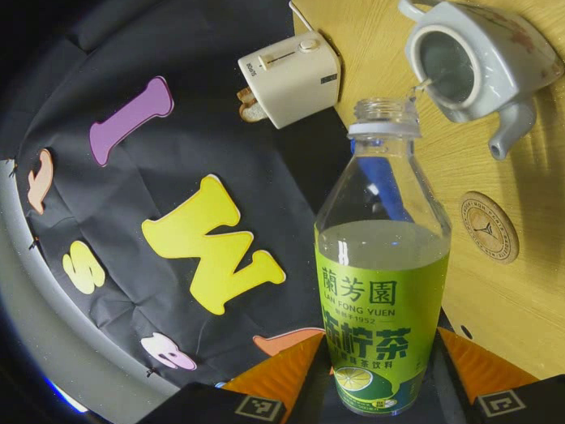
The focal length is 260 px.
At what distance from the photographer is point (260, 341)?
72.0 centimetres

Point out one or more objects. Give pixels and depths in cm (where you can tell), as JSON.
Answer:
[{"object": "round coaster", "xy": [490, 216], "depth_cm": 21.0}, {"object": "open pot", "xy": [477, 64]}, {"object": "bottle", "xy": [383, 287], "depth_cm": 8.2}]

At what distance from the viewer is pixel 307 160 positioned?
606 millimetres

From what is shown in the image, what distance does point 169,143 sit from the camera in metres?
0.65

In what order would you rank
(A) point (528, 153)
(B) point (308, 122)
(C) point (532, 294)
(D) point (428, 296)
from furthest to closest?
1. (B) point (308, 122)
2. (C) point (532, 294)
3. (A) point (528, 153)
4. (D) point (428, 296)

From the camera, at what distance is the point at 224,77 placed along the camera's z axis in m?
0.62

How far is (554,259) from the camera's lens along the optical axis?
0.13 meters

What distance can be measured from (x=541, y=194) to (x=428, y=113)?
15.9 centimetres

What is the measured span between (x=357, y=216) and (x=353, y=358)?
7.4 centimetres

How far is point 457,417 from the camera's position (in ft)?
0.15

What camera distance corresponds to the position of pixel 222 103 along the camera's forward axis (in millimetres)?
630

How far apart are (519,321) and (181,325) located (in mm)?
906

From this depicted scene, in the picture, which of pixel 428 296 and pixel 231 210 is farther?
pixel 231 210

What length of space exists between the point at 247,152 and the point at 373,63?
39.7cm

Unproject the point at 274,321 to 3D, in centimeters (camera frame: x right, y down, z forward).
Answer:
(-4.4, 34.9, 69.2)

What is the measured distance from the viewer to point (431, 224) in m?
0.08

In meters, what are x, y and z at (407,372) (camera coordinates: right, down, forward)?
(0.051, 0.087, 0.090)

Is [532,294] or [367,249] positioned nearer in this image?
[367,249]
